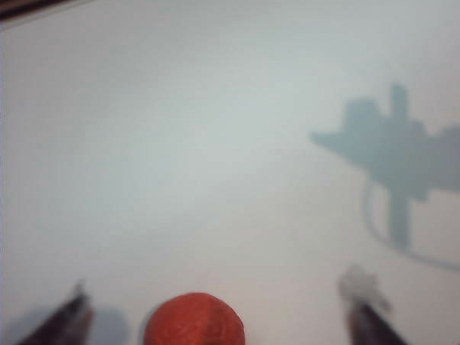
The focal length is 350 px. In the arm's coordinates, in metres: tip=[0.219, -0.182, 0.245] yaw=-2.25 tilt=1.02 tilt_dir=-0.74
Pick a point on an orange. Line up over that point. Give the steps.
Orange: at (195, 323)
Where the gripper would land: (212, 340)
Gap right in the picture ≈ -0.012 m
Gap up in the picture ≈ 0.010 m
Picture right, in the arm's axes = (cos(yaw), sin(yaw)) = (cos(-2.25), sin(-2.25)) = (-0.628, -0.778)
Picture up, in the arm's axes = (-sin(yaw), cos(yaw)) = (0.778, -0.628)
Move = gap right · picture right + gap up · picture up = -0.012 · (-0.628, -0.778) + 0.010 · (0.778, -0.628) = (0.015, 0.003) m
Target = tip + move = (0.219, -0.182) + (0.015, 0.003) = (0.234, -0.179) m
Length of the move = √(0.015² + 0.003²) = 0.015 m
Lined up before moving (within 0.02 m)? 0.015 < 0.02, so yes
